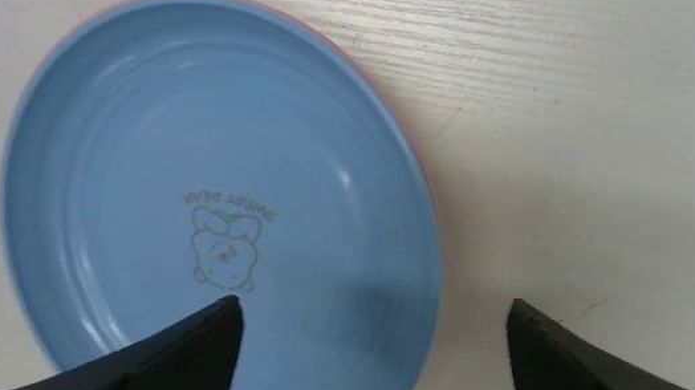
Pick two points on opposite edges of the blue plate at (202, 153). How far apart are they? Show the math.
Physical size ≈ 19.3 cm
Opposite edges: (26, 90), (423, 361)
Size in pixels = √((423 − 26)² + (361 − 90)²) = 481 px
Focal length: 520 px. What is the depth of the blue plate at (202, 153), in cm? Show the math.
Distance from the camera = focal length × physical size ÷ size in pixels = 520 × 19.3 ÷ 481 = 20.9 cm
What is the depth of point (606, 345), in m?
0.238
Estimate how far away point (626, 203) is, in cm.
22.2
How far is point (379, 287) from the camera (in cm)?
22.2
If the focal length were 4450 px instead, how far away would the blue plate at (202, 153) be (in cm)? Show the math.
Distance from the camera = focal length × physical size ÷ size in pixels = 4450 × 19.3 ÷ 481 = 178.6 cm
